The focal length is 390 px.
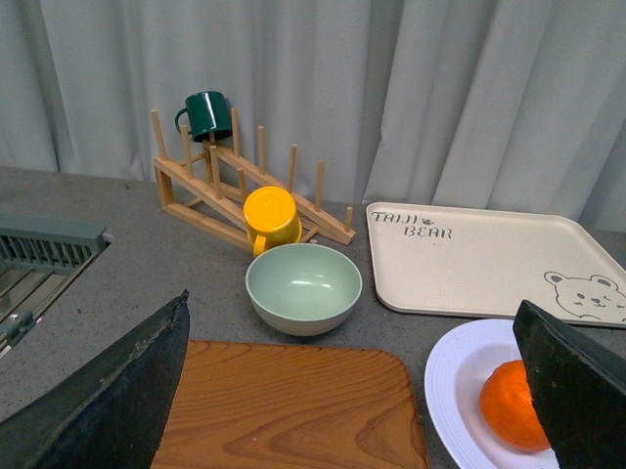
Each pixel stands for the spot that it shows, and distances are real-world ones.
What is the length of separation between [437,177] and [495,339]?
1.163ft

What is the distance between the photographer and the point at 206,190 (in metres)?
0.597

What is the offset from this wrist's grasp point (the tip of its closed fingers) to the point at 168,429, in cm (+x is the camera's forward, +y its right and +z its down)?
(24.7, -14.0, 15.2)

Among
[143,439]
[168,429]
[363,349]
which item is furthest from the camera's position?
[363,349]

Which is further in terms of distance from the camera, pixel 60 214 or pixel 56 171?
pixel 56 171

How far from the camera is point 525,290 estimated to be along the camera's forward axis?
561 millimetres

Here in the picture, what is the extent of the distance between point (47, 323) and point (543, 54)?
77.0 cm

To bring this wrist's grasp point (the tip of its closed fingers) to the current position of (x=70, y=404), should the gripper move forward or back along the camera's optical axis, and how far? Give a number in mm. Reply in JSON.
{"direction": "back", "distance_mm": 38}

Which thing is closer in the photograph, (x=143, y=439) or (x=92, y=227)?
(x=143, y=439)

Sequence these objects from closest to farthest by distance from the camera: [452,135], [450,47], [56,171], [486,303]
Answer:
1. [486,303]
2. [450,47]
3. [452,135]
4. [56,171]

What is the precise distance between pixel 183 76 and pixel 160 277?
0.347 meters

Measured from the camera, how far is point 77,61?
25.67 inches

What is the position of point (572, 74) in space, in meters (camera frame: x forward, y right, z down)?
(0.585, 0.394, -0.251)

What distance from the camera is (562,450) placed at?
0.083 metres

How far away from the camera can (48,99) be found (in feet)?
2.372

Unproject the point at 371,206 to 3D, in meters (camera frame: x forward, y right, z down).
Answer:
(0.719, 0.108, -0.062)

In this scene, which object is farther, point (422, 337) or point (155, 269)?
point (155, 269)

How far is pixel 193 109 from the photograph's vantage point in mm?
647

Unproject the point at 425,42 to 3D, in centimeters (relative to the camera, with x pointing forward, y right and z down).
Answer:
(56.8, 16.6, -29.0)

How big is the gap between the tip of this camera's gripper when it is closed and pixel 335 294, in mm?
398

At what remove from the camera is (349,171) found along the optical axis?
70.3cm

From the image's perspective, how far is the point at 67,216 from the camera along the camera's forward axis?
66.4 centimetres

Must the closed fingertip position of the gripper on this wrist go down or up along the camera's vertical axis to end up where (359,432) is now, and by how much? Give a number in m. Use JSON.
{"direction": "down", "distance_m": 0.158}

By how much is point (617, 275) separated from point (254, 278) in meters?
0.567

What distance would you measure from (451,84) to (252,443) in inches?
22.78

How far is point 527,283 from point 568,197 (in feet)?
0.801

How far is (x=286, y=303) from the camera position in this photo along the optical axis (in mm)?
493
